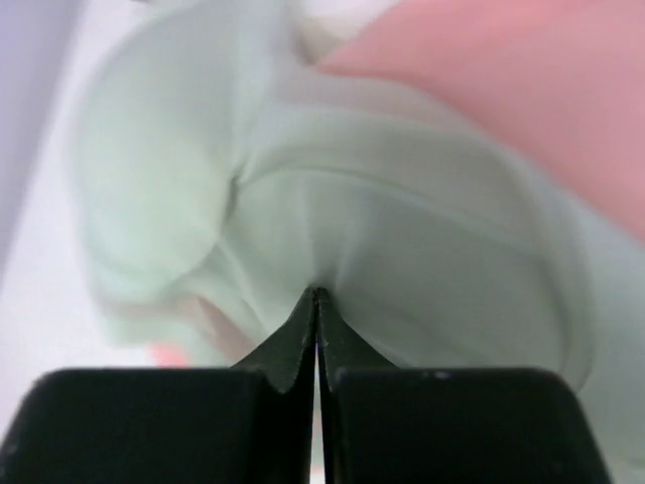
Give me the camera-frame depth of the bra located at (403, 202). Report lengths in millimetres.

218mm

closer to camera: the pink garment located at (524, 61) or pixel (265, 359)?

Pixel (265, 359)

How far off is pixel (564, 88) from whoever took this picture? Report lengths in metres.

0.200m

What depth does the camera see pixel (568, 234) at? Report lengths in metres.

0.194m

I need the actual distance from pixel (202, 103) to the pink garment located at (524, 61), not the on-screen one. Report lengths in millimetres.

210mm

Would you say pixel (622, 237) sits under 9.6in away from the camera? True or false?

True

